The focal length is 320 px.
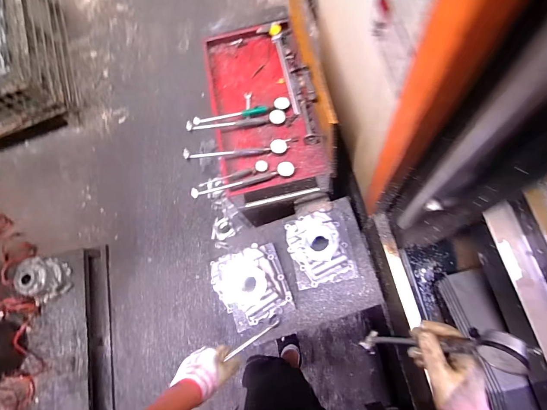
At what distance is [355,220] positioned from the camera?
114.6 centimetres

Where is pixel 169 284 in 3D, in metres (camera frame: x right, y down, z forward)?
(-0.533, 0.412, 1.735)

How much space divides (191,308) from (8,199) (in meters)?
1.245

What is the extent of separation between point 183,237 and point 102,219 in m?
0.469

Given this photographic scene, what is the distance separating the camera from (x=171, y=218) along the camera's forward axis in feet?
6.032

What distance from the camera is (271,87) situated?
47.85 inches

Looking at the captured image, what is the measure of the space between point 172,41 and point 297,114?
56.79 inches

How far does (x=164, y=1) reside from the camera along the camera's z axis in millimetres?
2257

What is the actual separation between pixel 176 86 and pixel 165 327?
141.8 cm

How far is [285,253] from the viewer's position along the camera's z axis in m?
1.150

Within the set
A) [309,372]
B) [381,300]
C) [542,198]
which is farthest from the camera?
[309,372]

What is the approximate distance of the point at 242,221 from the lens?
157.5 cm

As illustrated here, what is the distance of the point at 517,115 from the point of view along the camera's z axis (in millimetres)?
273

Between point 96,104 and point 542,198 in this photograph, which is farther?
point 96,104

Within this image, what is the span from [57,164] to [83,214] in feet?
1.255

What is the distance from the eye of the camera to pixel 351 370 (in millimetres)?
1367

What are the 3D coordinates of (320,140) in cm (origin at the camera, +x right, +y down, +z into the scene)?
(16.4, -22.2, 108.9)

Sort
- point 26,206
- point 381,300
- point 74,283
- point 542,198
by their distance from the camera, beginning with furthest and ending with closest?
point 26,206, point 74,283, point 381,300, point 542,198

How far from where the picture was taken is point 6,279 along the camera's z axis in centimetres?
164.9

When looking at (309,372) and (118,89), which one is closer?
(309,372)

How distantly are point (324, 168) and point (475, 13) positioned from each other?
81.9 cm

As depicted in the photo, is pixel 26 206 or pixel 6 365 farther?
pixel 26 206

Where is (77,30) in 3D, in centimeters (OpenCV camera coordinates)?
(-132.5, -119.9, 236.3)
